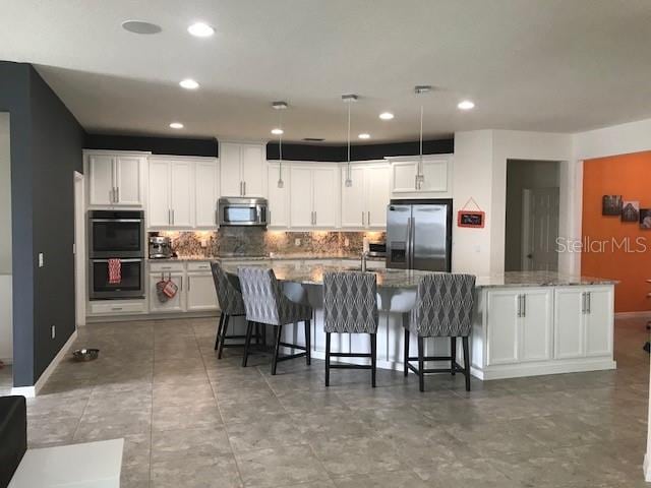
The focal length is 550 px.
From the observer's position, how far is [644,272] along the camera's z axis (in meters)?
8.23

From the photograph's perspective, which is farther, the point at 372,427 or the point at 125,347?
the point at 125,347

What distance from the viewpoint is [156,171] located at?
7.79m

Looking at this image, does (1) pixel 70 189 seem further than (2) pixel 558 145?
No

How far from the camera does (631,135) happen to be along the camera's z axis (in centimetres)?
657

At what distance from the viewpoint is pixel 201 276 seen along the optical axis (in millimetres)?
7797

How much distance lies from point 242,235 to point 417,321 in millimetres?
4597

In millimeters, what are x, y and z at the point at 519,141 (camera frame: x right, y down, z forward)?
(2538, -1339, 7156)

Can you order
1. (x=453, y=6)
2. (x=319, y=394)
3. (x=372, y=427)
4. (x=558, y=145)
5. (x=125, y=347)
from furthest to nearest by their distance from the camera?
(x=558, y=145), (x=125, y=347), (x=319, y=394), (x=372, y=427), (x=453, y=6)

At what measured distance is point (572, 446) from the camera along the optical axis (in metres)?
3.39

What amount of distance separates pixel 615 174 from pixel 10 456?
824 cm

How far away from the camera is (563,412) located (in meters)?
4.02

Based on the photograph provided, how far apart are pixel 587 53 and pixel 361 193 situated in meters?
4.81

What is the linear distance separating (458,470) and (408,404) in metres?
1.11

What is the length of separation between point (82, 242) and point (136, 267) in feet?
2.49

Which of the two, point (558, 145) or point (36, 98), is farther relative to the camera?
point (558, 145)

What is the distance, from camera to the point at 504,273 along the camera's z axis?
576 centimetres

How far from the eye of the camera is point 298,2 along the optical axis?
305 cm

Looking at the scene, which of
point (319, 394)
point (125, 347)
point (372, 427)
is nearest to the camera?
point (372, 427)

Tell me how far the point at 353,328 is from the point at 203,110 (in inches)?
119

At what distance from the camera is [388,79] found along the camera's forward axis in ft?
15.3

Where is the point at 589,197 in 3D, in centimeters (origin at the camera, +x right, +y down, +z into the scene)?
(382, -67, 790)

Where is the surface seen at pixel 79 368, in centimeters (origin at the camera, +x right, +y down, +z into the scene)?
(-234, 119, 521)
